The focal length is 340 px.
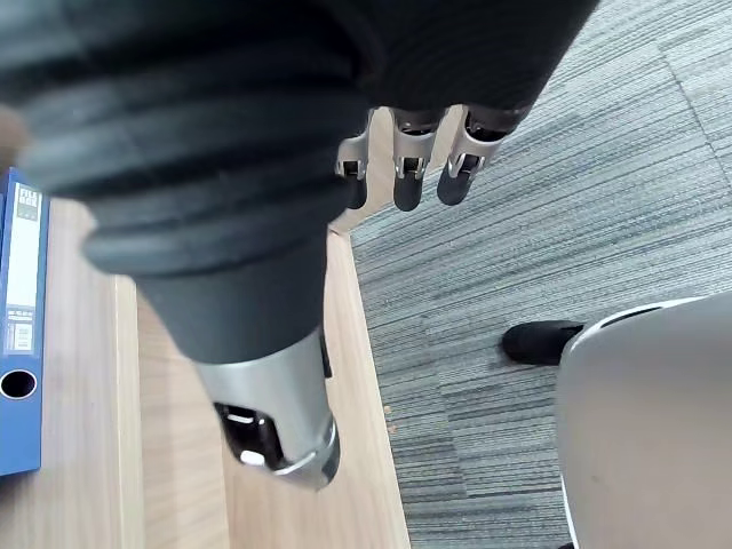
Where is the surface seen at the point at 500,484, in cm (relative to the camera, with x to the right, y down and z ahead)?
(22.7, 30.9, 54.2)

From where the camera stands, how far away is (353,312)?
703 millimetres

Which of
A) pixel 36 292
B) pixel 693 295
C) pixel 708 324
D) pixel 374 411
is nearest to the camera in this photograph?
pixel 708 324

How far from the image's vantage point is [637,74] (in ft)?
1.811

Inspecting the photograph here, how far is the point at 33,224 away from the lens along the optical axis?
1.124ft

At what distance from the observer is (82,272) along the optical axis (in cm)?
31.1

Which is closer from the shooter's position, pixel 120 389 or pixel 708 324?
pixel 708 324

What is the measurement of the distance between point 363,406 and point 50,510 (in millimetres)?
449

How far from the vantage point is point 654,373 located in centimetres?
14.7

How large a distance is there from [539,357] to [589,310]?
0.355 ft

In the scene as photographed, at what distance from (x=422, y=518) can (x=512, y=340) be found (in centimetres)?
34.2

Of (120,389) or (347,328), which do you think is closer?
(120,389)

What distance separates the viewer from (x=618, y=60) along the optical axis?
0.570 meters

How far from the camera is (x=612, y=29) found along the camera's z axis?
58.3 centimetres

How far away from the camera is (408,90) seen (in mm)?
74

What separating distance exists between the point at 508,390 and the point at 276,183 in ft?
1.965

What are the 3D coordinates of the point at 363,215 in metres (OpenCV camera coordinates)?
(0.013, -0.157, 0.732)

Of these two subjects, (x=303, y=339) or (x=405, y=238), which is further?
(x=405, y=238)

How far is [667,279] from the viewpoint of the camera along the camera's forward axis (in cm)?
48.8

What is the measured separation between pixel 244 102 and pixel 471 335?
0.609 m

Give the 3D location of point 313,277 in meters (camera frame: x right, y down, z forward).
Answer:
(-0.009, -0.002, 0.068)

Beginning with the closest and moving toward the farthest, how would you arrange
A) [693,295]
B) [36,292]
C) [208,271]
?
[208,271] → [36,292] → [693,295]

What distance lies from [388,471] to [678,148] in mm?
700
